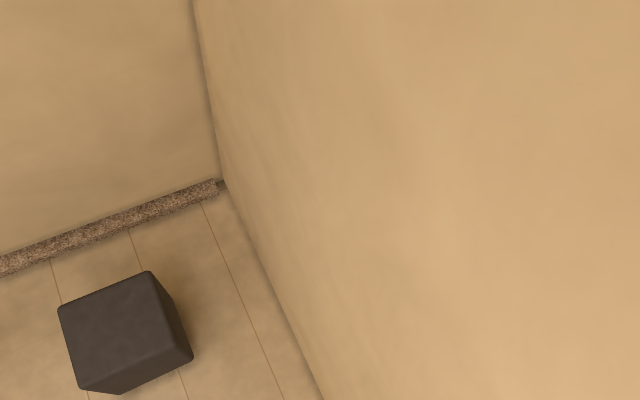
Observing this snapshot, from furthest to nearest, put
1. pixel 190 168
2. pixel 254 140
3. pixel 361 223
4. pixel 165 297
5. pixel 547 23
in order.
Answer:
pixel 190 168 > pixel 165 297 > pixel 254 140 > pixel 361 223 > pixel 547 23

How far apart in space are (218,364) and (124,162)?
92.1cm

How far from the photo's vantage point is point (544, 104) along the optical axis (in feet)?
1.047

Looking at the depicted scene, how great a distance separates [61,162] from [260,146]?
89.4 centimetres

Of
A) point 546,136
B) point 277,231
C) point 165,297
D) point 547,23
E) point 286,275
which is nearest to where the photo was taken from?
point 547,23

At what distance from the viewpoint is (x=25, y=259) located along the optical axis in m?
2.041

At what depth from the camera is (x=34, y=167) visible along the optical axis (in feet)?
5.406

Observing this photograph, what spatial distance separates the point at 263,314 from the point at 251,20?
1.497 meters

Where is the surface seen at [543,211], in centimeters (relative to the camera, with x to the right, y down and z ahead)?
(16.9, 0.9, 35.9)

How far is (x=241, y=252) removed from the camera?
2.216 m

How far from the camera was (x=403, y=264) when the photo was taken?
649 mm

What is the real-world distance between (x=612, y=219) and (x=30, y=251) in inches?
89.91

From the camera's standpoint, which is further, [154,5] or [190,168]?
[190,168]

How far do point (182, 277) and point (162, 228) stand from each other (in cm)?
26.1

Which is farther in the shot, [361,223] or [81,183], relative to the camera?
[81,183]

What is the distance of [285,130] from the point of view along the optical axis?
948 mm

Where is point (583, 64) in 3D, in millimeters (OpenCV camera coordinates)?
(156, -80, 281)

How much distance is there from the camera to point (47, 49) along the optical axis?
1.269 metres

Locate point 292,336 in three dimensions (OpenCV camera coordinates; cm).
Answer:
(-12.1, 60.1, 208.1)

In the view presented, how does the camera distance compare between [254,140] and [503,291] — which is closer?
[503,291]

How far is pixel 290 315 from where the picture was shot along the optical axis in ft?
6.448

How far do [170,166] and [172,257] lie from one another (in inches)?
16.98

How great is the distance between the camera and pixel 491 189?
1.335ft
